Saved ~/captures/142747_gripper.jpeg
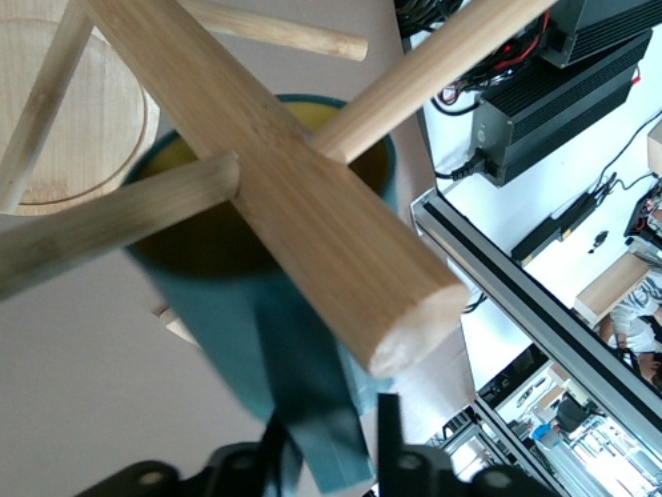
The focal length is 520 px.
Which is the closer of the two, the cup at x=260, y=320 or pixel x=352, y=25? The cup at x=260, y=320.
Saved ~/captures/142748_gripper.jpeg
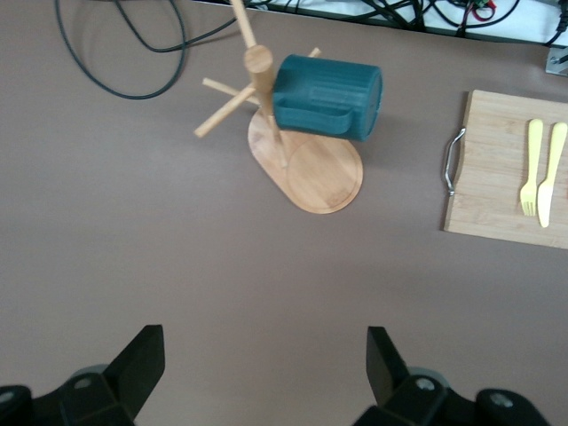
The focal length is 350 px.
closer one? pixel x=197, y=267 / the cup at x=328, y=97 The cup at x=328, y=97.
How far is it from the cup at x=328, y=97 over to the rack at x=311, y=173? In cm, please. 25.2cm.
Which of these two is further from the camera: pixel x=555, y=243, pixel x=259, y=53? Pixel x=555, y=243.
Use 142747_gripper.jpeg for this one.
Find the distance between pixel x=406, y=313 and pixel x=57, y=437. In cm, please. 56.8cm.
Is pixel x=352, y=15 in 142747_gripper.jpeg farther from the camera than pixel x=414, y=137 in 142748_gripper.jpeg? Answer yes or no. No.
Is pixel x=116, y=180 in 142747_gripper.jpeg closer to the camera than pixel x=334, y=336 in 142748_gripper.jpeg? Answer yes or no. Yes.
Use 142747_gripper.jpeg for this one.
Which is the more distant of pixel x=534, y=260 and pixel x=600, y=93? Pixel x=534, y=260.
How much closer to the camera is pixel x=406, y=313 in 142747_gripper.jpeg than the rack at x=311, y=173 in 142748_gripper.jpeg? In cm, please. 49.6cm.
